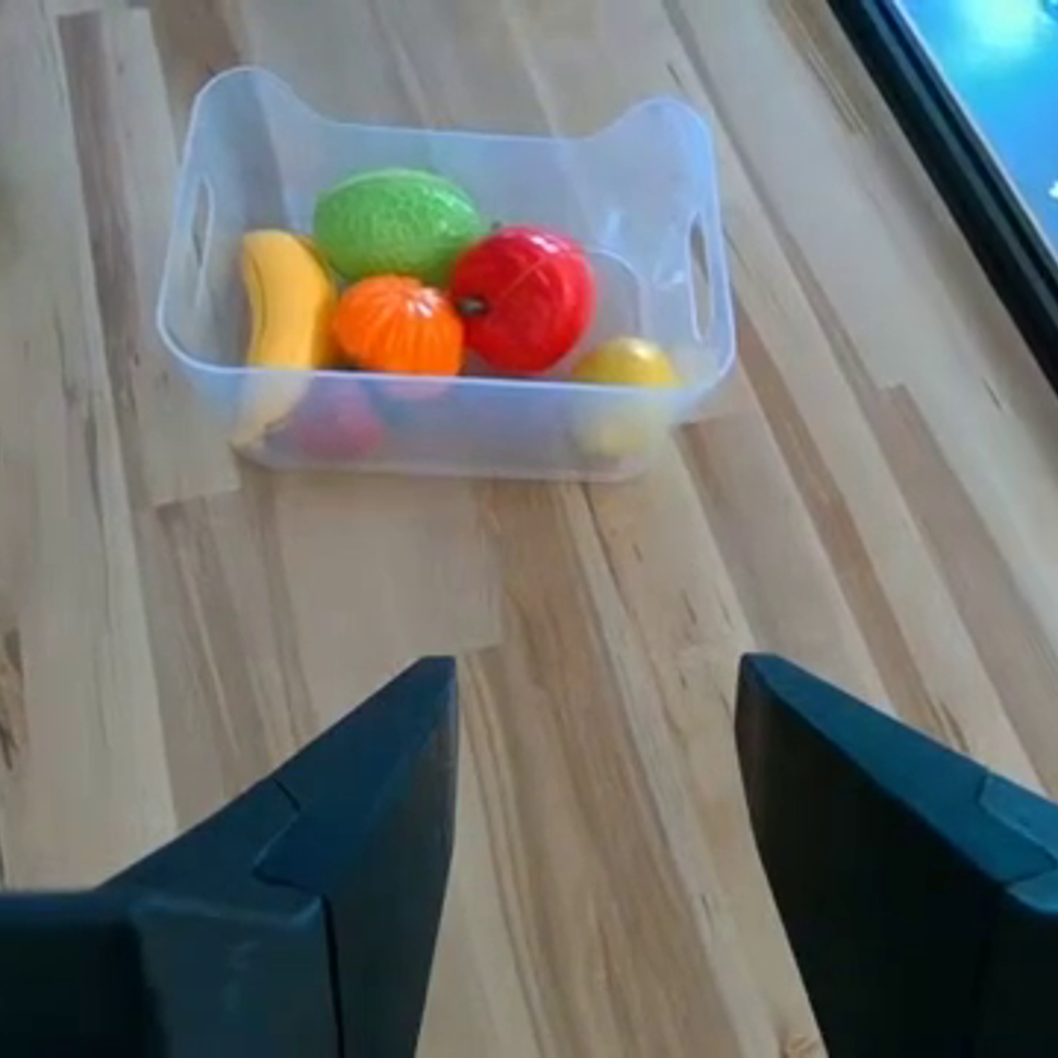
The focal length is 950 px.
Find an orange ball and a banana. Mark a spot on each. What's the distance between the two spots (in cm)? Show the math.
Orange ball: at (401, 327), depth: about 37.1 cm
Banana: at (274, 295), depth: about 37.8 cm
Offset across the image: about 5.3 cm
Depth offset = 37.8 - 37.1 = 0.7 cm
Straight-line distance = sqrt(offset across the image^2 + depth offset^2) = sqrt(5.3^2 + 0.7^2) = 5.3 cm
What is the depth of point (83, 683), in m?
0.340
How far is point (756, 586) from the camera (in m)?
0.385
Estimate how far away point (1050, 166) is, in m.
1.675
